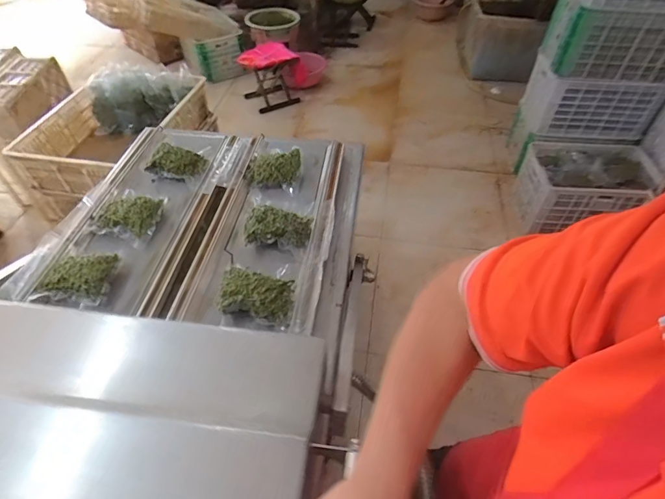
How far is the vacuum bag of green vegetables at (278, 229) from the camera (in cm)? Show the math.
Opposite edges: (245, 222), (310, 235)
Actual size: about 13.5 cm
Size in the image = sqrt((310 - 245)^2 + (235 - 222)^2) = 66 px
Focal length: about 400 px
Distance from the camera = focal length * actual size / size in the image = 400 * 13.5 / 66 = 81.8 cm
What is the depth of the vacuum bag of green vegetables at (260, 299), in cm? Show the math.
Opposite edges: (220, 287), (293, 304)
Actual size: about 13.3 cm
Size in the image = sqrt((293 - 220)^2 + (304 - 287)^2) = 75 px
Distance from the camera = focal length * actual size / size in the image = 400 * 13.3 / 75 = 70.9 cm
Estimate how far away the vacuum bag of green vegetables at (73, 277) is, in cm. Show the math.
Opposite edges: (27, 300), (118, 255)
Actual size: about 18.7 cm
Size in the image = sqrt((118 - 27)^2 + (300 - 255)^2) = 102 px
Distance from the camera = focal length * actual size / size in the image = 400 * 18.7 / 102 = 73.3 cm
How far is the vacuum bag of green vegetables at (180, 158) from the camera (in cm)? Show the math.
Opposite edges: (151, 154), (203, 172)
Actual size: about 13.1 cm
Size in the image = sqrt((203 - 151)^2 + (172 - 154)^2) = 55 px
Distance from the camera = focal length * actual size / size in the image = 400 * 13.1 / 55 = 95.3 cm
